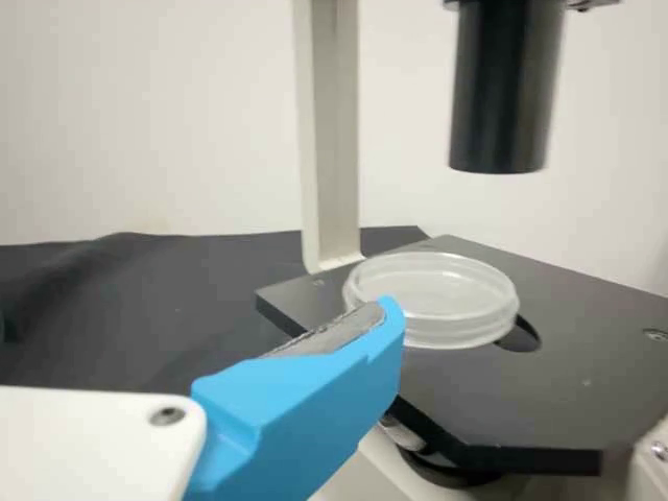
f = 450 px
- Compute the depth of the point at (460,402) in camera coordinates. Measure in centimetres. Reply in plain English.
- Seen from the camera, the point at (460,402) lies at a depth of 16.5 cm.
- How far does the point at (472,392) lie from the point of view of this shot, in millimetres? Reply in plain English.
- The distance from the camera to the point at (472,392) is 170 mm.
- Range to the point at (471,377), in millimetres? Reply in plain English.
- From the lens, the point at (471,377) is about 179 mm away.
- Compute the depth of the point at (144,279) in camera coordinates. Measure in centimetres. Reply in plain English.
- The point at (144,279) lies at roughly 64.1 cm from the camera.
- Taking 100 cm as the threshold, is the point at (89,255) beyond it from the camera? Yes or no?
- no
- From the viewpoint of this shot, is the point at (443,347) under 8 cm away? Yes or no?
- no
